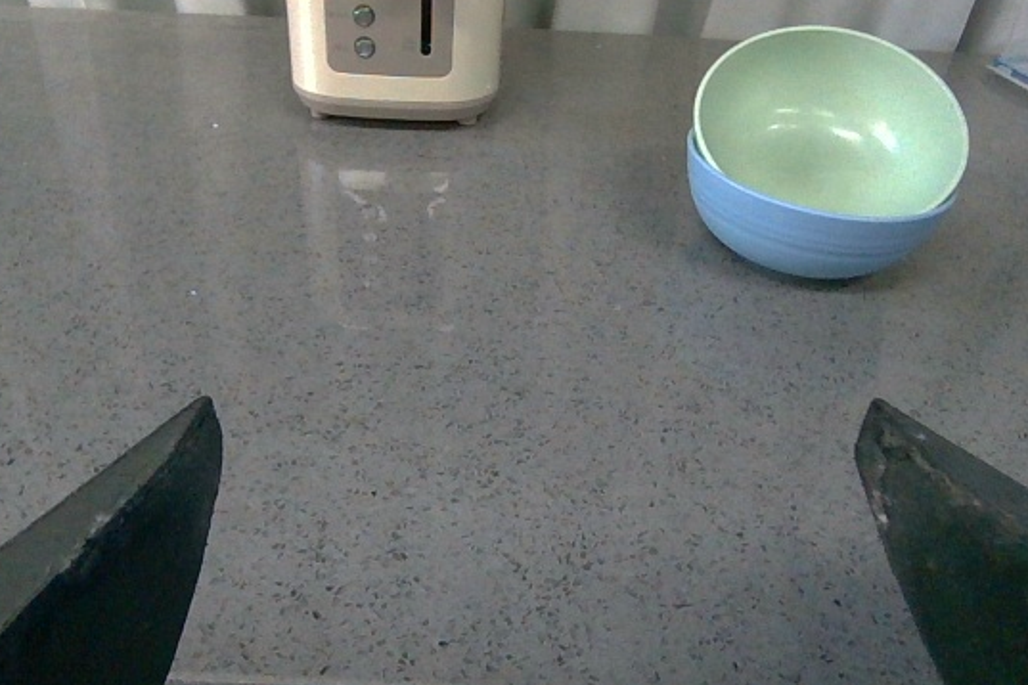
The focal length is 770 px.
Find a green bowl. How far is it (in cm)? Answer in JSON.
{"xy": [826, 119], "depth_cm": 43.4}
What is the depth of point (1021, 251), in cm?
43.7
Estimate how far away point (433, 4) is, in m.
0.486
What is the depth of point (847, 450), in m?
0.297
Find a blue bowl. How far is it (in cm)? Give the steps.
Position in the image: (795, 240)
Edges: (692, 192), (918, 245)
Apparent size = √((918 - 692)² + (245 - 192)²) = 232 px
Physical size ≈ 10.9 cm
Distance from the camera = focal length × physical size / apparent size = 770 × 10.9 / 232 = 36.2 cm
